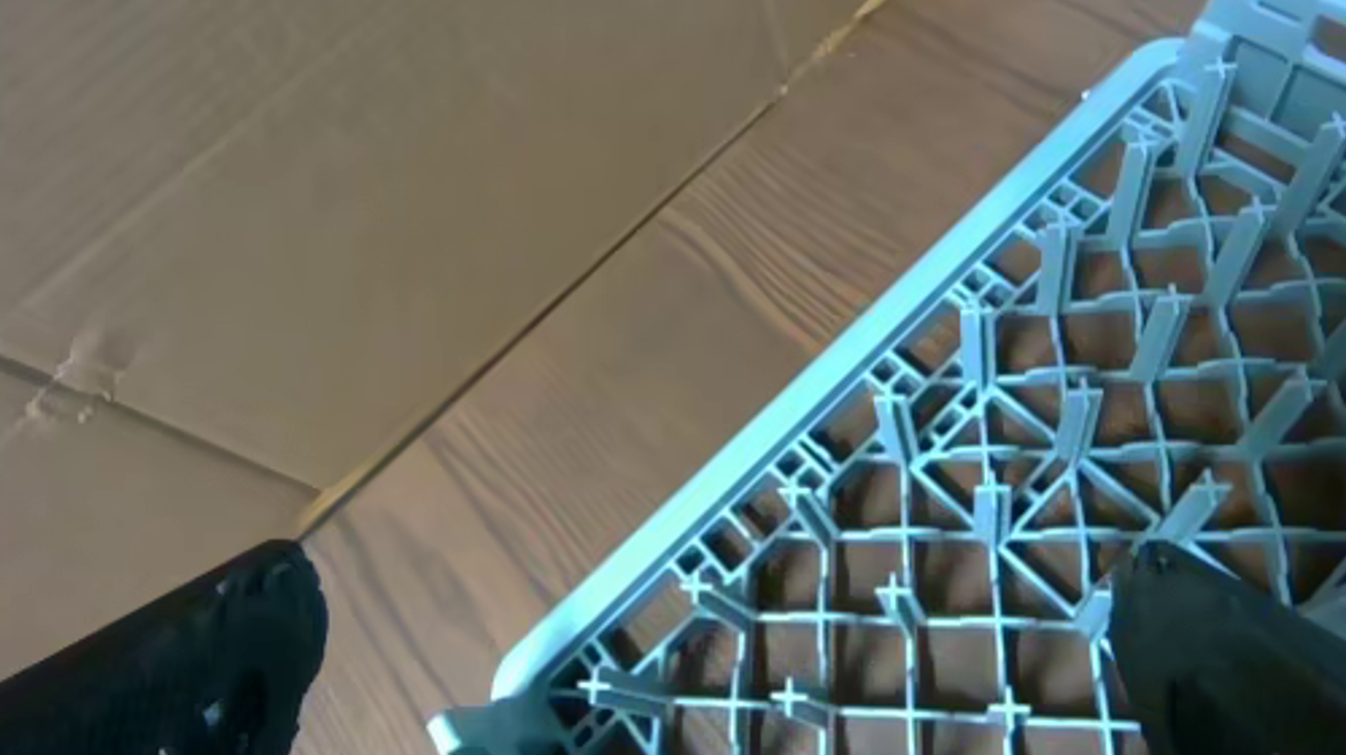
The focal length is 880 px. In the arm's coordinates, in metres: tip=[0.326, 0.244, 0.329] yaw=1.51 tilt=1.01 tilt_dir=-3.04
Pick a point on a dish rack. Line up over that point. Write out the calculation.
Dish rack: at (1215, 351)
Going straight down, the gripper lands at: (897, 750)
Offset right in the picture ≈ 0.165 m
Offset up in the picture ≈ 0.166 m
Picture right, in the arm's axes = (cos(yaw), sin(yaw)) = (cos(1.51), sin(1.51)) = (0.061, 0.998)
Picture up, in the arm's axes = (-sin(yaw), cos(yaw)) = (-0.998, 0.061)
Move = offset right × picture right + offset up × picture up = 0.165 × (0.061, 0.998) + 0.166 × (-0.998, 0.061) = (-0.156, 0.175) m
Goal = tip + move = (0.326, 0.244) + (-0.156, 0.175) = (0.170, 0.419) m
Length of the move = √((-0.156)² + 0.175²) = 0.234 m
Lined up before moving (within 0.02 m)? 0.234 ≥ 0.02, so no
